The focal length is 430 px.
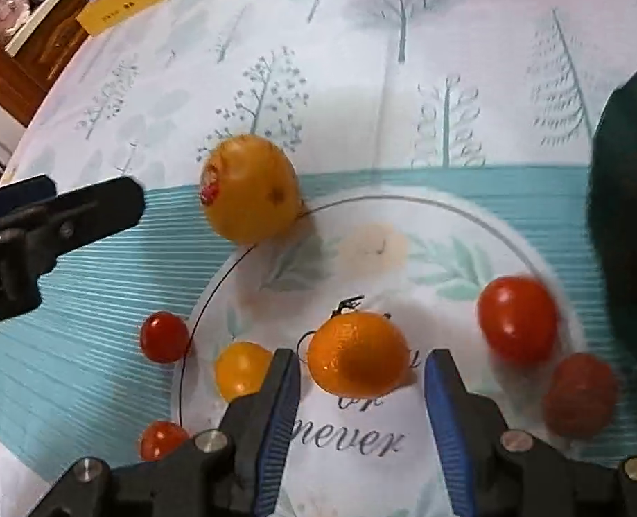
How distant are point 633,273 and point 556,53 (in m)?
0.16

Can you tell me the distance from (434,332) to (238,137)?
132mm

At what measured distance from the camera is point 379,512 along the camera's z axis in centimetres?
15.4

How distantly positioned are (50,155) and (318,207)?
376 millimetres

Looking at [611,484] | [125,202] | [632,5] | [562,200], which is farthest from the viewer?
[632,5]

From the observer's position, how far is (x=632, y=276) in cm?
12.8

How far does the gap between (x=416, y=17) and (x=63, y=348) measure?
35.8 cm

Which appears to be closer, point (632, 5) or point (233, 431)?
point (233, 431)

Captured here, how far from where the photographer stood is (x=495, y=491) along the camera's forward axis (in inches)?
2.59

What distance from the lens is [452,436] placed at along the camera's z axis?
8.5 cm

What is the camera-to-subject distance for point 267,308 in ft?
0.71

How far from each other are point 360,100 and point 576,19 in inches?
6.52

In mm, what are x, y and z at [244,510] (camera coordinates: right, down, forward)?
(-14, 46, 66)

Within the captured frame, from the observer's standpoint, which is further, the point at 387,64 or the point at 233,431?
the point at 387,64

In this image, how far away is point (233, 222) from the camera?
0.20 m

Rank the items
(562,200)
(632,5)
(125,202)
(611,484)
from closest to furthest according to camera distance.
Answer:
(611,484), (125,202), (562,200), (632,5)

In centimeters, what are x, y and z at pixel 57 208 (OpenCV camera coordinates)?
(-8.2, -1.5, 11.3)

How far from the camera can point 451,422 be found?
0.09m

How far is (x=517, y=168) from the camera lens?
192 millimetres

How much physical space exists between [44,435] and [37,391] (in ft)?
0.12

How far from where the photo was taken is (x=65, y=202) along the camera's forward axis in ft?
0.38

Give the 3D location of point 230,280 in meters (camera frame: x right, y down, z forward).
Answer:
(-0.049, 0.012, 0.232)

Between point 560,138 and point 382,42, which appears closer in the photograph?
point 560,138
